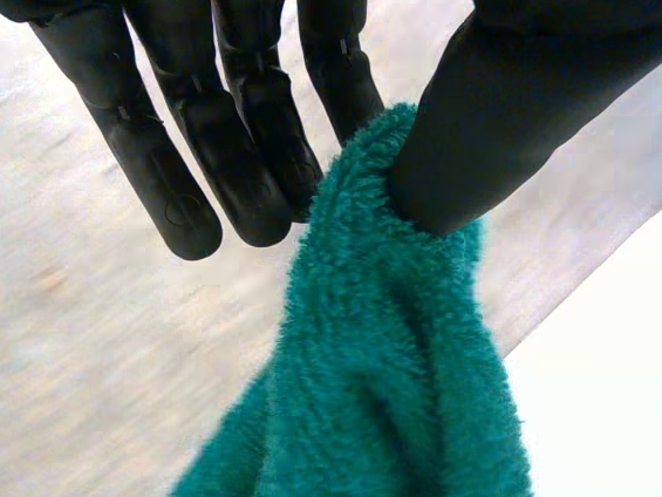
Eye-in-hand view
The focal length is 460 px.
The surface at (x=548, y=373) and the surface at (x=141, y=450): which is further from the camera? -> The surface at (x=548, y=373)
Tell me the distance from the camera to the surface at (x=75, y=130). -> 51.3 cm
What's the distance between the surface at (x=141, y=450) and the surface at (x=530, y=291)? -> 58.1 cm
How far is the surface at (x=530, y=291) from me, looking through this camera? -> 71.6 cm
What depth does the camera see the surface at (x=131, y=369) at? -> 49.3 cm
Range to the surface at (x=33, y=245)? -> 47.8 cm
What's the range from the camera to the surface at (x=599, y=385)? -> 49.3 cm
